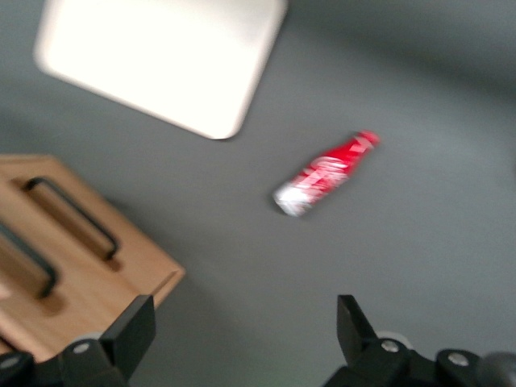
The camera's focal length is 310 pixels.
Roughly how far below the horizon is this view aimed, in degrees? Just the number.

80

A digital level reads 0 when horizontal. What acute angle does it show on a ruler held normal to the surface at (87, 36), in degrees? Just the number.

90

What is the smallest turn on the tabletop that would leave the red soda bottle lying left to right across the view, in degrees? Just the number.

39

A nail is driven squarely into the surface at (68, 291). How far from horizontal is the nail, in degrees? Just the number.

4

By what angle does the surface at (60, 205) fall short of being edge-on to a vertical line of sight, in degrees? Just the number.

67

